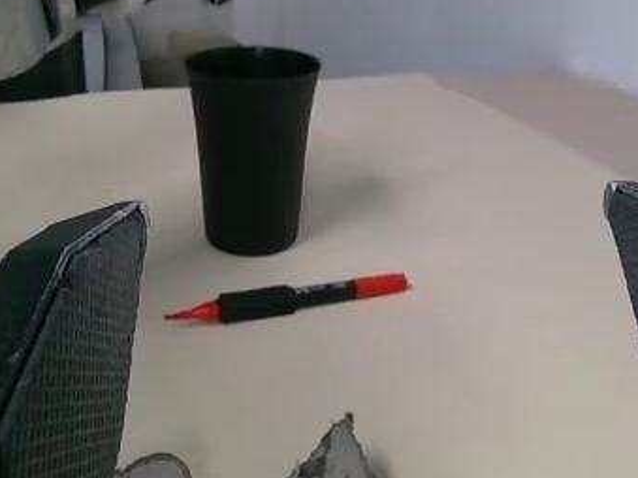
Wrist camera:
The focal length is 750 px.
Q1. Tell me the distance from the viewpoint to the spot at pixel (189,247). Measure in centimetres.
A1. The depth is 46.5 cm.

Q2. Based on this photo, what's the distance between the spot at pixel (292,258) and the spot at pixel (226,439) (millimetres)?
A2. 162 mm

